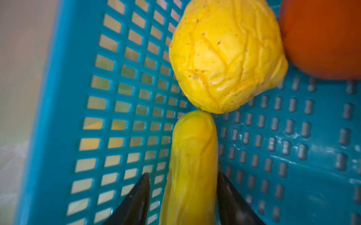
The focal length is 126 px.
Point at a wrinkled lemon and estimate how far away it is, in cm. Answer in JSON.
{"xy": [225, 58], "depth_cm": 6.0}
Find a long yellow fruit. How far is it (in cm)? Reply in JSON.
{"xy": [193, 165], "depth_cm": 7.4}
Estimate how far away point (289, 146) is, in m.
0.093
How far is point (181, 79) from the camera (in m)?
0.074
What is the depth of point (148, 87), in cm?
8.8
